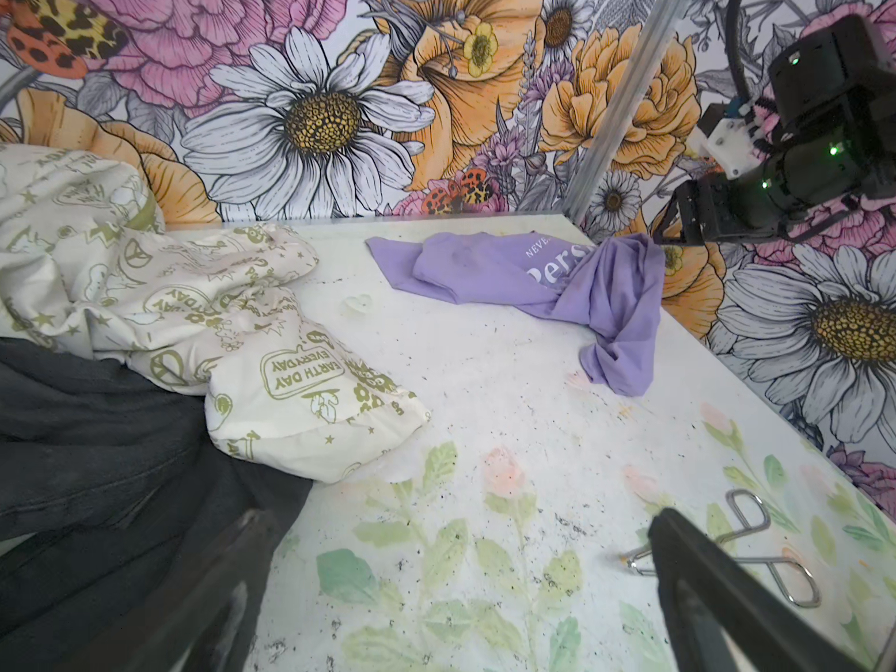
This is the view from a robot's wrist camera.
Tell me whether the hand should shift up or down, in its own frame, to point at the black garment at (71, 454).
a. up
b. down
b
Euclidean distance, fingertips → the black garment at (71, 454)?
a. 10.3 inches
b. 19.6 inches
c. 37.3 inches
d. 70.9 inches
a
